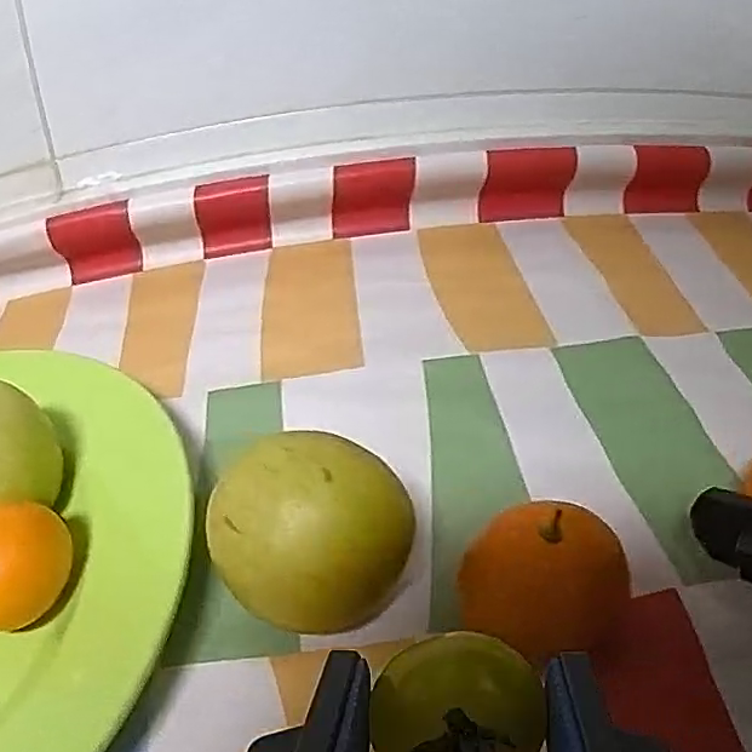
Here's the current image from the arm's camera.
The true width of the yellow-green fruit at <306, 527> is 4.7 cm.
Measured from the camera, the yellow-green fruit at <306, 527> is 15.9 cm away.
